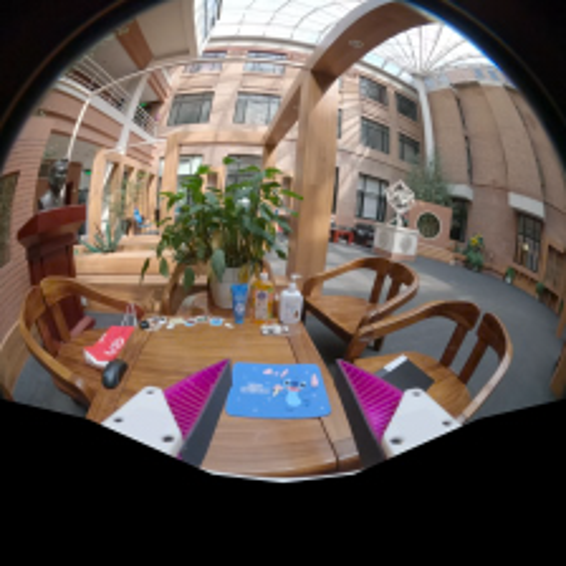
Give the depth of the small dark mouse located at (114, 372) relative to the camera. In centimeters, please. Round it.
44 centimeters.

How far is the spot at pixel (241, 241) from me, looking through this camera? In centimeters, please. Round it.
111 centimeters.

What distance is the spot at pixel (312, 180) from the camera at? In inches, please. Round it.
68 inches.

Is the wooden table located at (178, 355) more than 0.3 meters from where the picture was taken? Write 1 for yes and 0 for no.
1

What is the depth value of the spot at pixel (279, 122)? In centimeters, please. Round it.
289 centimeters.

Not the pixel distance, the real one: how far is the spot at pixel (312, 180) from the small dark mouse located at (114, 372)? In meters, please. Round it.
1.86 meters.

